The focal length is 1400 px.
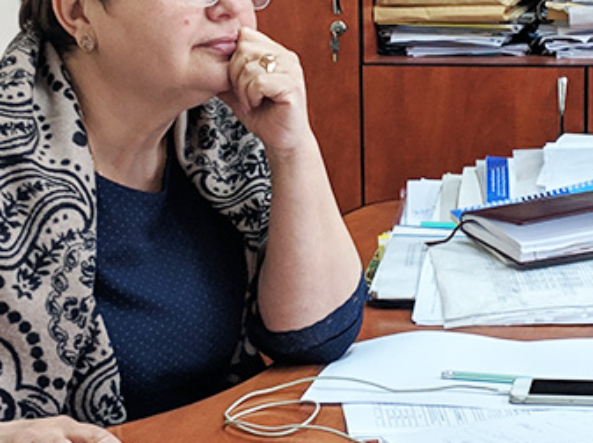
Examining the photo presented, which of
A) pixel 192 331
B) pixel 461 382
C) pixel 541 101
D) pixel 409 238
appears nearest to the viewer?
pixel 461 382

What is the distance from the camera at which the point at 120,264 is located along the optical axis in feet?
5.54

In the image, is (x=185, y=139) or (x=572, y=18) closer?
(x=185, y=139)

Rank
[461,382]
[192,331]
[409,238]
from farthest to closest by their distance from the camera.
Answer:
[409,238], [192,331], [461,382]

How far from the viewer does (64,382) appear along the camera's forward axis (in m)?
1.57

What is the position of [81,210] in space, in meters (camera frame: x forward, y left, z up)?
(1.58, 0.24, 0.01)

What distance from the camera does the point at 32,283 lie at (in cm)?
154

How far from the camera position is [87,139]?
1636 mm

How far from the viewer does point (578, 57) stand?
3001 millimetres

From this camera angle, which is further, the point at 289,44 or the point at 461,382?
the point at 289,44

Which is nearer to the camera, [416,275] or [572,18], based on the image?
[416,275]

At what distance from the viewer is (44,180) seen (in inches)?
61.5

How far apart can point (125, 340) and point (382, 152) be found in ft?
5.08

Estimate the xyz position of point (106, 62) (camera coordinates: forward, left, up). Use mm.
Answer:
(1686, 226, 190)

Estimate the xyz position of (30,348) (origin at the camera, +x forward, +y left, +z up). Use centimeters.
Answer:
(154, 29, -14)

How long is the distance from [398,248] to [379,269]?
97mm

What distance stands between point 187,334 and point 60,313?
20cm

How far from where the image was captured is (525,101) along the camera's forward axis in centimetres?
300

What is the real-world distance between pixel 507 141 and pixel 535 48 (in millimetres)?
236

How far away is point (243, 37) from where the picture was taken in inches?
67.1

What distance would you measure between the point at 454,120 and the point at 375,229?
889mm

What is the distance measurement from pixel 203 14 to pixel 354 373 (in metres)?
0.47

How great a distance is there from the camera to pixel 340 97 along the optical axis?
3133 mm
